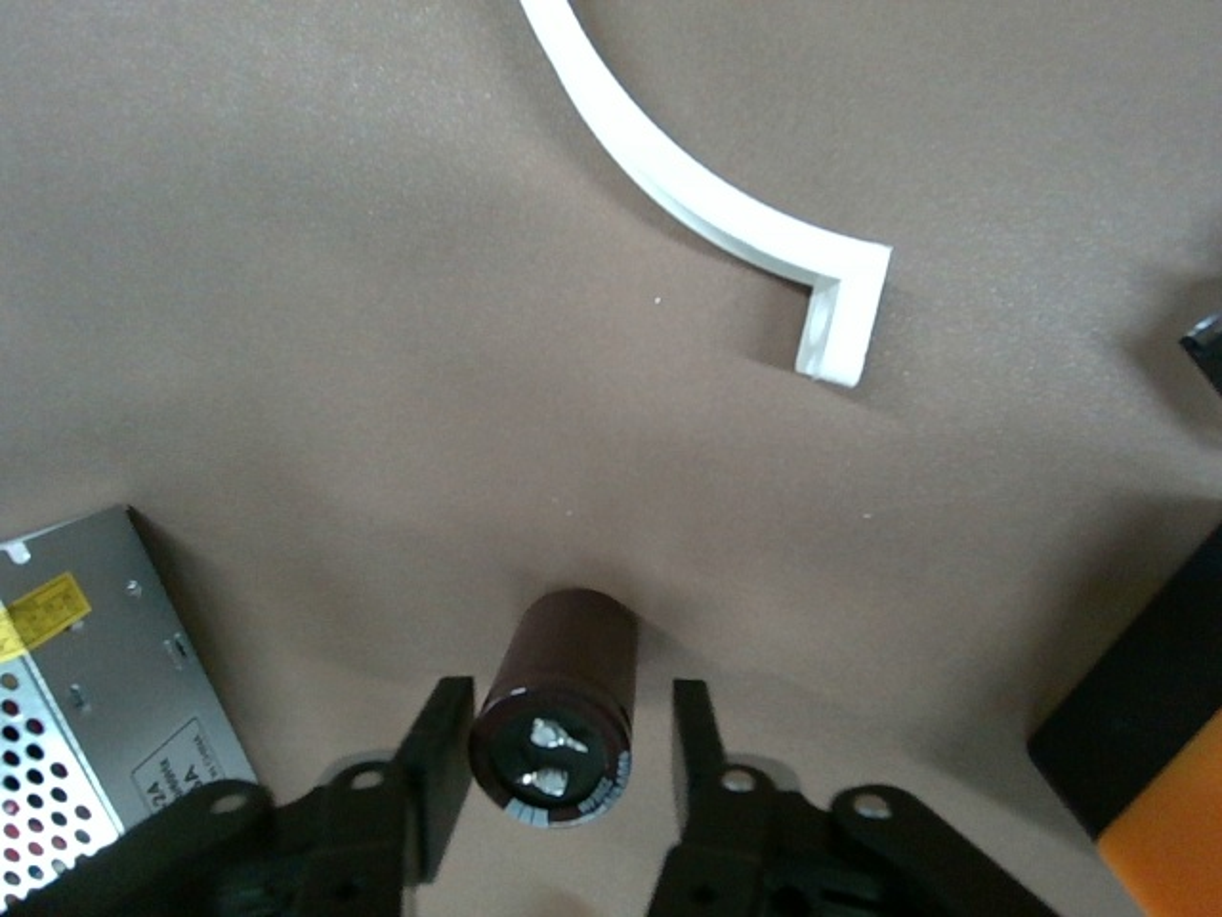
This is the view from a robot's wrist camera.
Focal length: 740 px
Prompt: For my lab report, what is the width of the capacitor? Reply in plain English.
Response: Approximately 28 mm.

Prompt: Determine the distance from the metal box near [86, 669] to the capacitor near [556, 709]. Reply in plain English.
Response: Around 104 mm.

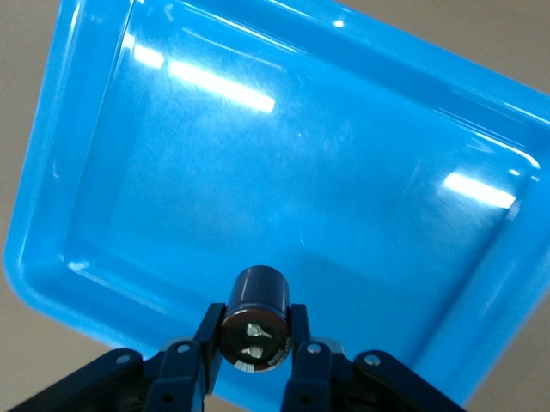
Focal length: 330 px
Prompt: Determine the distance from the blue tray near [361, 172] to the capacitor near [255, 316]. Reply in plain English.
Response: Around 131 mm.

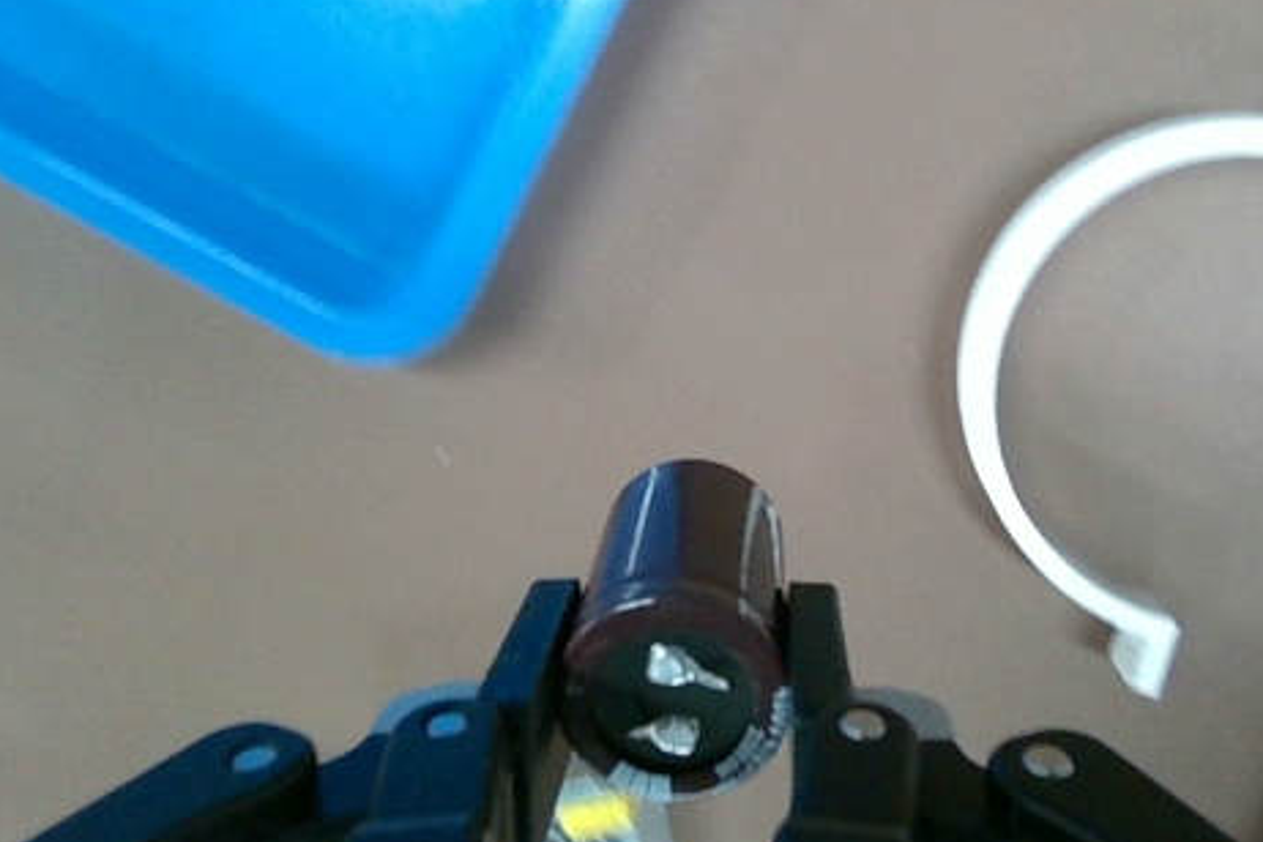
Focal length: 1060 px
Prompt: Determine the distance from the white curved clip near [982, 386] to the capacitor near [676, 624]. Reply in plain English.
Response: Around 207 mm.

